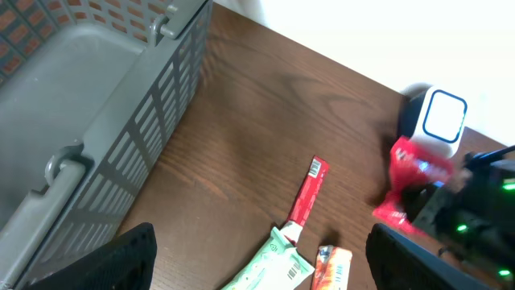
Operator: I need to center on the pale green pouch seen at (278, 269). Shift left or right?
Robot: right
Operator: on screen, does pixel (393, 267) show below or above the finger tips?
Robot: below
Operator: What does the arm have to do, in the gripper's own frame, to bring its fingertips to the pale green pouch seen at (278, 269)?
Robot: 1.1 inches right, then 9.7 inches down, then 7.2 inches forward
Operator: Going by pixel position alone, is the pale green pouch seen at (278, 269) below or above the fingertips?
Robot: below
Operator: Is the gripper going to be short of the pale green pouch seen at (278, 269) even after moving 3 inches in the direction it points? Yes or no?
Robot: yes
